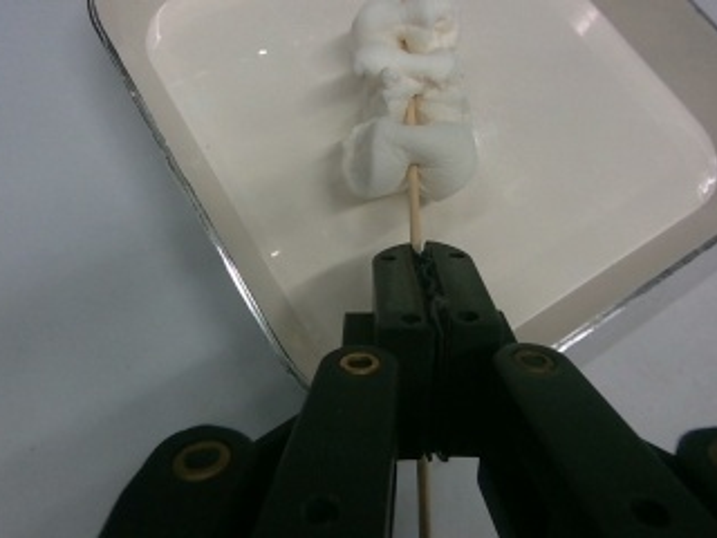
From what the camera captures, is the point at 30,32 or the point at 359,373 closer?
the point at 359,373

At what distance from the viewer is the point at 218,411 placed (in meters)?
0.111

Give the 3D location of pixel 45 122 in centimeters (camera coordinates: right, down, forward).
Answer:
(-8.4, -3.9, 13.2)

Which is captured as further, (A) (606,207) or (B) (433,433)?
(A) (606,207)

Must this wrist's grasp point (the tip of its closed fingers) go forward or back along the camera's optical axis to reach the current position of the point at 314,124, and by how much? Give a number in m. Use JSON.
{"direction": "forward", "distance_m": 0.023}

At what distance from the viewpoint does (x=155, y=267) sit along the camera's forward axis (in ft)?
0.398

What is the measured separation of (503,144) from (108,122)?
110mm

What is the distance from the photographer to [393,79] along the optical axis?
0.334 ft

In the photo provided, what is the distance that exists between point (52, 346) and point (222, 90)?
7.9 cm

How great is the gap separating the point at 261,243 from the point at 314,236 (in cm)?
1.4

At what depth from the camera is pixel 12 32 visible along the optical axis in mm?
141

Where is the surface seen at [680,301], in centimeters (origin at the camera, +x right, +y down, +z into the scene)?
(8.7, 0.9, 12.8)

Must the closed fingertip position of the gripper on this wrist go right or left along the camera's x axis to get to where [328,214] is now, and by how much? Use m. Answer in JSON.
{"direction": "left", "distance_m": 0.021}

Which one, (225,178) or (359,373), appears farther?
(225,178)

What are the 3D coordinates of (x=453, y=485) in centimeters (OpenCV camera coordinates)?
(2.1, 4.9, 10.8)

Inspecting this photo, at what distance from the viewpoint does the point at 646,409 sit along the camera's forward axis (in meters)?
0.118

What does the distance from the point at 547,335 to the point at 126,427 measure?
10.0cm

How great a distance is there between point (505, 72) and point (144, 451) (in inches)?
5.57

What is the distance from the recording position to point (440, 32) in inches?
4.32

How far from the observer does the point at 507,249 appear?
127 millimetres

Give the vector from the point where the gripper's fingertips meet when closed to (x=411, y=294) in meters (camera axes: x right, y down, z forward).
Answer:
(-0.004, -0.003, -0.028)

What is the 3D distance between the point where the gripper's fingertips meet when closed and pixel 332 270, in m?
0.023

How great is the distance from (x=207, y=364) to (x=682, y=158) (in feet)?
0.474

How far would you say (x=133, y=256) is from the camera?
0.122 m

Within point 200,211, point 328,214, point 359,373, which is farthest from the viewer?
point 328,214

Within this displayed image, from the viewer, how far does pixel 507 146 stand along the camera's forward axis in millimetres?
138

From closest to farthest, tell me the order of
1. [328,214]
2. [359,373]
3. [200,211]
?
1. [359,373]
2. [200,211]
3. [328,214]
